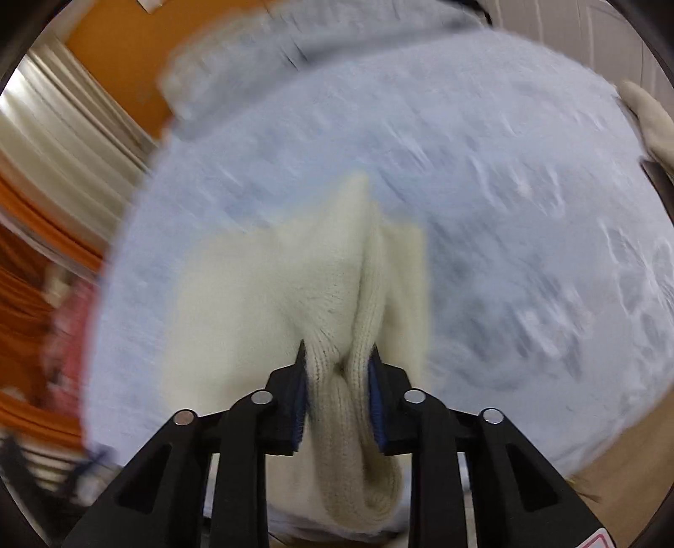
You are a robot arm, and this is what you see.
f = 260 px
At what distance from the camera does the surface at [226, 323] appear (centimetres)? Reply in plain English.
The z-distance from the camera to the surface at [226, 323] is 27.1 cm.
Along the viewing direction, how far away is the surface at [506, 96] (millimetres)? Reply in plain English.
The estimated depth of the surface at [506, 96] from the camera is 287 mm.
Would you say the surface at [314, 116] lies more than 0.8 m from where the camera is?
nope
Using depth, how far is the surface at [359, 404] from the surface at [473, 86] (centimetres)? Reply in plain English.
Measured point to point, the surface at [359, 404] and the surface at [473, 86] are 52.0 cm apart.
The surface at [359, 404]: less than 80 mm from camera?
nope
